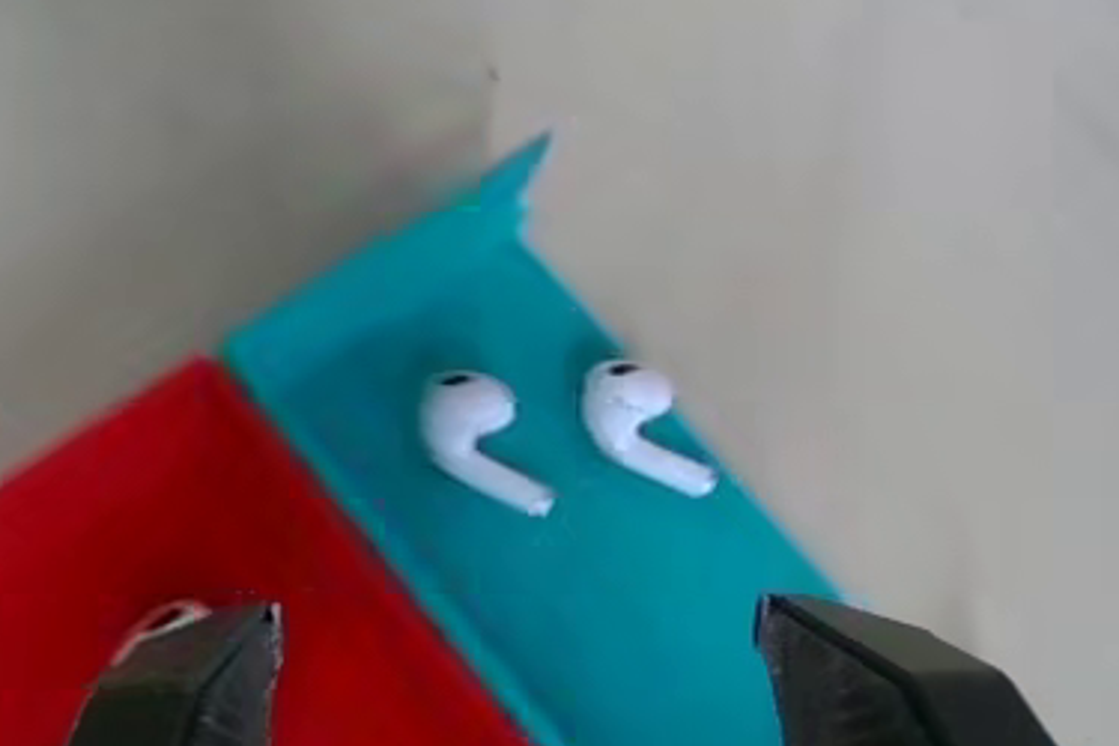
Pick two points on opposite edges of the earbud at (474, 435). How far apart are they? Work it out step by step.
True span ~ 2.9 cm
Edge pixels: (449, 373), (503, 503)
Apparent span = sqrt((503 - 449)**2 + (503 - 373)**2) = 141 px
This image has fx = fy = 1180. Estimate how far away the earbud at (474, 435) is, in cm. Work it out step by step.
Distance = focal length * true span / apparent span = 1180 * 2.9 / 141 = 24.3 cm
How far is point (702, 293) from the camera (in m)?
0.286
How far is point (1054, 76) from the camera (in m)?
0.332
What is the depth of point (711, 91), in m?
0.308
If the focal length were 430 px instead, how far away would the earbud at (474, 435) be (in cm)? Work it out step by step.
Distance = focal length * true span / apparent span = 430 * 2.9 / 141 = 8.8 cm
